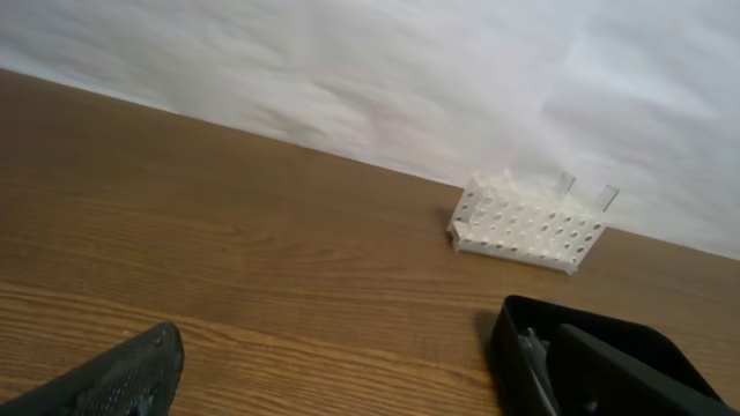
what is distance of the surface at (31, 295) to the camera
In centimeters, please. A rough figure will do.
around 27 cm
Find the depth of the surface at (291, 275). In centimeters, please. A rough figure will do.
around 36 cm
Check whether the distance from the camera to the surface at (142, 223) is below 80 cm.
yes
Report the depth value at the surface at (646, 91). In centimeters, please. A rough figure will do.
around 58 cm
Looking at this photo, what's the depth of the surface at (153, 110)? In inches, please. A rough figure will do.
around 23 in
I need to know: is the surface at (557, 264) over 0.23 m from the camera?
yes
